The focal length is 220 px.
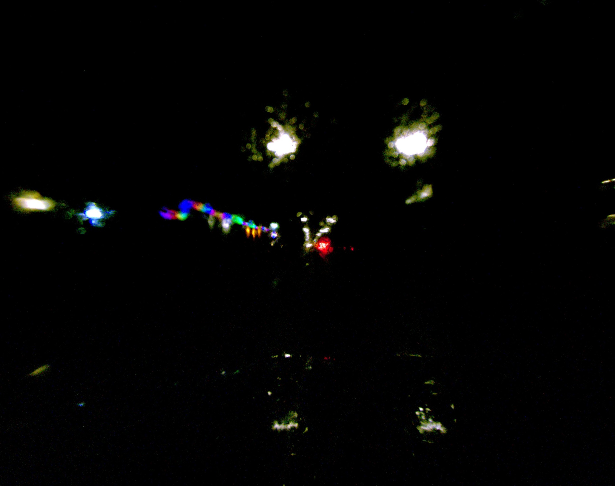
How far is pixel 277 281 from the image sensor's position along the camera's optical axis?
9.80 metres

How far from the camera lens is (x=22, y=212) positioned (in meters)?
8.78

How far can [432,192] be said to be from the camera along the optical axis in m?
39.8

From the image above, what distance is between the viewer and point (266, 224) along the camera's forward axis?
4897 centimetres

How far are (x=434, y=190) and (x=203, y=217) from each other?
38827 millimetres

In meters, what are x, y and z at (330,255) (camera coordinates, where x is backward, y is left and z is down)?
(-28.82, -2.92, 1.41)

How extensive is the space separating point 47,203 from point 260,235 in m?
34.6

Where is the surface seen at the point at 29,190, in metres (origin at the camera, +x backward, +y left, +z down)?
(-9.02, 11.67, -2.28)

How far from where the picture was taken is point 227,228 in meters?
27.2

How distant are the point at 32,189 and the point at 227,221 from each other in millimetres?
18186

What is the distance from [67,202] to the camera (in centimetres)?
1039

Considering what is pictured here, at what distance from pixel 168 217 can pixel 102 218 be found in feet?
53.8

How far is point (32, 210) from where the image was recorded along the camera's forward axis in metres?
8.82

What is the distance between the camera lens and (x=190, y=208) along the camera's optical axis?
1884 cm

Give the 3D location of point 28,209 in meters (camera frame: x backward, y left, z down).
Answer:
(-8.77, 11.36, -1.44)

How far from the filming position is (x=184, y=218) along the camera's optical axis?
1832 cm
